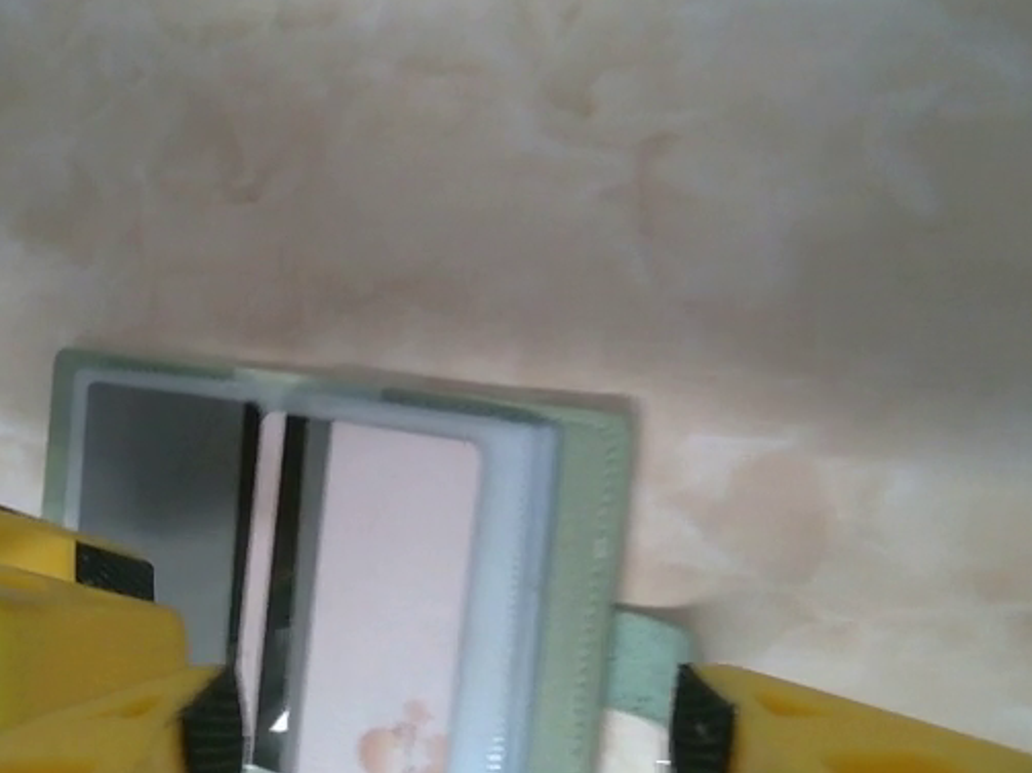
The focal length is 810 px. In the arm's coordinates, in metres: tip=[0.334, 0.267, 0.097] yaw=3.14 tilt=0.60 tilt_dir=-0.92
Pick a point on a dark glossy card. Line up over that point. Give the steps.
Dark glossy card: pixel (163, 476)
Going straight down, the gripper lands at: (608, 576)
Error right in the picture: about -0.114 m
Error up in the picture: about 0.018 m
Picture right, in the arm's axes = (cos(yaw), sin(yaw)) = (cos(3.14), sin(3.14)) = (-1.000, 0.002)
Picture up, in the arm's axes = (-sin(yaw), cos(yaw)) = (-0.002, -1.000)
Move = error right * picture right + error up * picture up = -0.114 * (-1.000, 0.002) + 0.018 * (-0.002, -1.000) = (0.114, -0.018) m
Target = tip + move = (0.334, 0.267) + (0.114, -0.018) = (0.448, 0.249) m
Distance to move = sqrt(0.114^2 + (-0.018)^2) = 0.115 m
Lined up to begin with (within 0.02 m)? 0.115 >= 0.02, so no
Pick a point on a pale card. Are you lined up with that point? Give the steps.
Pale card: pixel (394, 589)
Going straight down, the gripper lands at: (608, 576)
Error right in the picture: about -0.048 m
Error up in the picture: about -0.006 m
Picture right, in the arm's axes = (cos(yaw), sin(yaw)) = (cos(3.14), sin(3.14)) = (-1.000, 0.002)
Picture up, in the arm's axes = (-sin(yaw), cos(yaw)) = (-0.002, -1.000)
Move = error right * picture right + error up * picture up = -0.048 * (-1.000, 0.002) + (-0.006) * (-0.002, -1.000) = (0.048, 0.006) m
Target = tip + move = (0.334, 0.267) + (0.048, 0.006) = (0.382, 0.273) m
Distance to move = sqrt(0.048^2 + 0.006^2) = 0.048 m
Lined up (within 0.02 m)? 0.048 >= 0.02, so no
